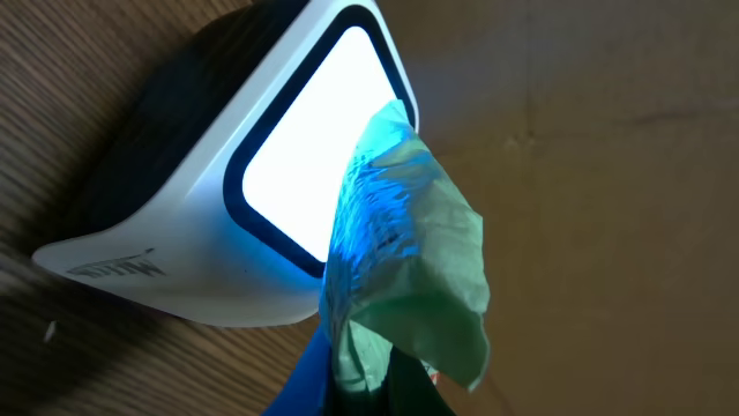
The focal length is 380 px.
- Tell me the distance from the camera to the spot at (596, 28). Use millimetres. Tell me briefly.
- Close to 173 mm.
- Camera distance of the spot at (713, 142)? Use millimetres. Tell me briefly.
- It's about 189 mm away.
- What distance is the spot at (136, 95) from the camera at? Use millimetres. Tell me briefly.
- About 151 mm from the camera.
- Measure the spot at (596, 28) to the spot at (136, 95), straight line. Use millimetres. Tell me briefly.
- Estimated: 205 mm.
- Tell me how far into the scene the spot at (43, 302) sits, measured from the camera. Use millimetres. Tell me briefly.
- Estimated at 124 mm.
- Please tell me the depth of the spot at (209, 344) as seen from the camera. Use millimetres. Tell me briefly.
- The spot at (209, 344) sits about 171 mm away.
